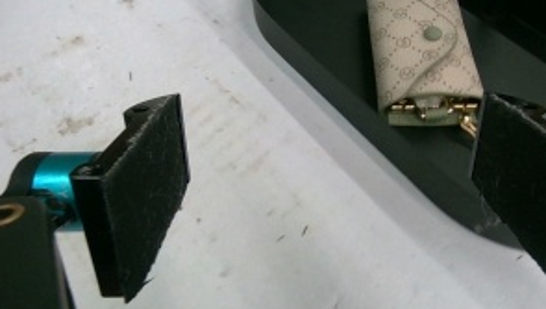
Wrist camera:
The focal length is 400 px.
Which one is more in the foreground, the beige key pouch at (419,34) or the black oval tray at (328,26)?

beige key pouch

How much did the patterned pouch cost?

Can't tell from the photo.

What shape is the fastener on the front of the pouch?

The fastener is round.

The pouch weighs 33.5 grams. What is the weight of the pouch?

33.5 grams

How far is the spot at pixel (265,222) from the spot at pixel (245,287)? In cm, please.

3.4

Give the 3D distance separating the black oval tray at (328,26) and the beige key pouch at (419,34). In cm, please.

7.1

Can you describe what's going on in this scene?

Two black gripper jaws reach in from the left and right over a white surface with dark marks and specks. At the upper right, a beige patterned pouch with gold-colored metal hardware rests on a dark tray-like object with a curved edge.

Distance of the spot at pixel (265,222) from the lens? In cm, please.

21.4

